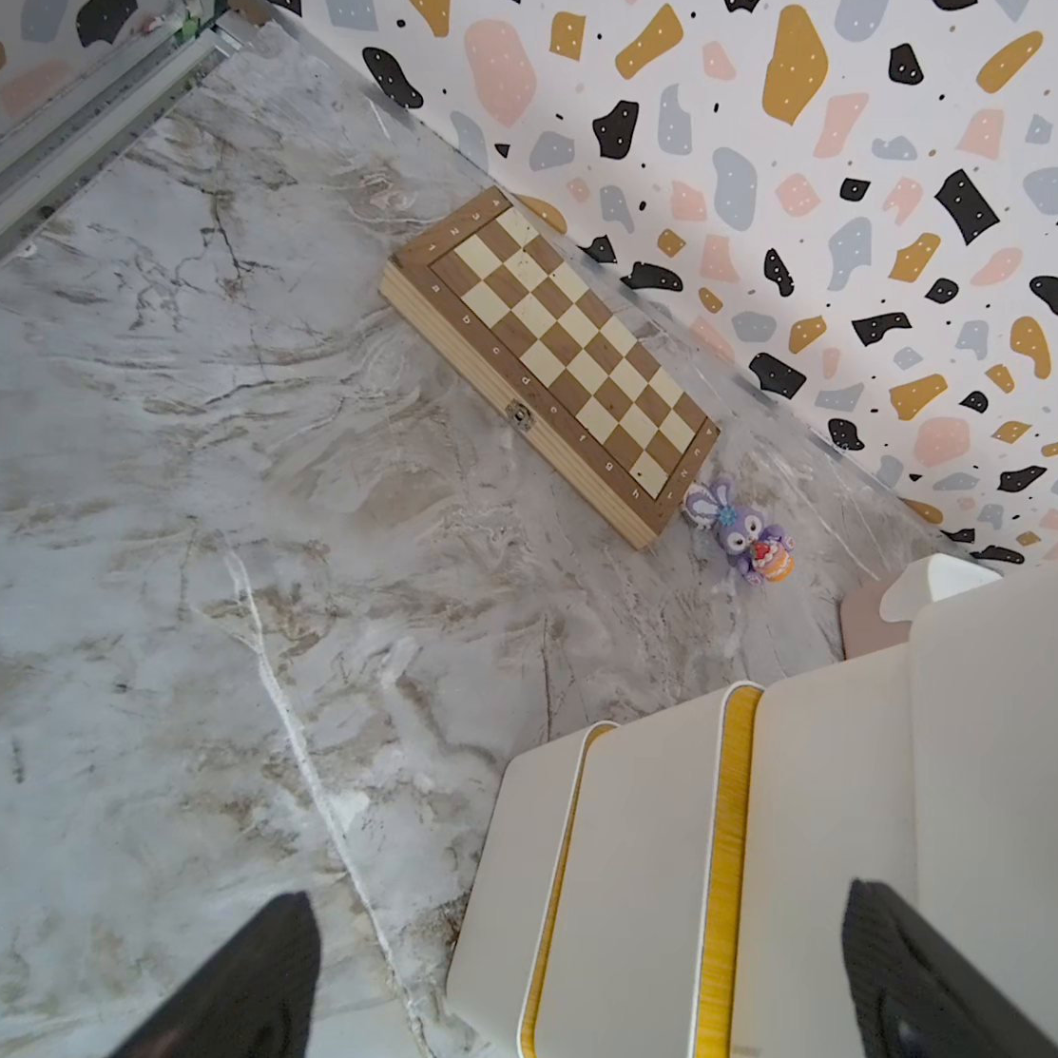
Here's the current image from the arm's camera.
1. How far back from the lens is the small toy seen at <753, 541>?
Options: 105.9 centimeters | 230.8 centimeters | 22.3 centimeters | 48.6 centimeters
48.6 centimeters
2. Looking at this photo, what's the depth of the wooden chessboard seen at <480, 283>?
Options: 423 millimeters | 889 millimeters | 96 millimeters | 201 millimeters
423 millimeters
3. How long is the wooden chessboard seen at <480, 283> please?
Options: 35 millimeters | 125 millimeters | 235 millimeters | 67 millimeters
235 millimeters
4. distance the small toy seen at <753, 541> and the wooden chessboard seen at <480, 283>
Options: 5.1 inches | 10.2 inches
10.2 inches
